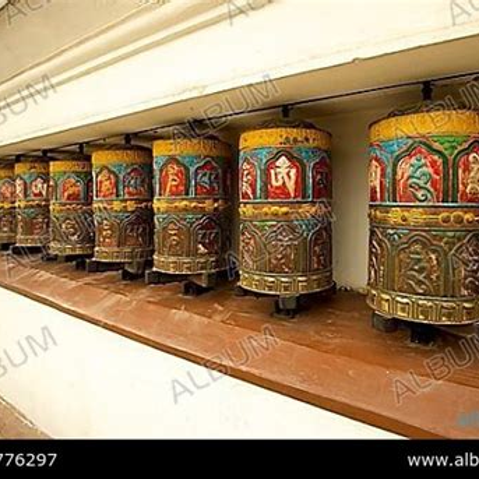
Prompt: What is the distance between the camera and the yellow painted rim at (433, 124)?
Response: 71.6 centimeters

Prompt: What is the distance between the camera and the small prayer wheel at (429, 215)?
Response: 71.9 centimeters

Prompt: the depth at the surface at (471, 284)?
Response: 72.5 centimeters

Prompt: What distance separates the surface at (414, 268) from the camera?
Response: 73.2 centimeters

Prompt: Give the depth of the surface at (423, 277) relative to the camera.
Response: 72.6 centimeters

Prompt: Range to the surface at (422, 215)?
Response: 72.3 centimeters

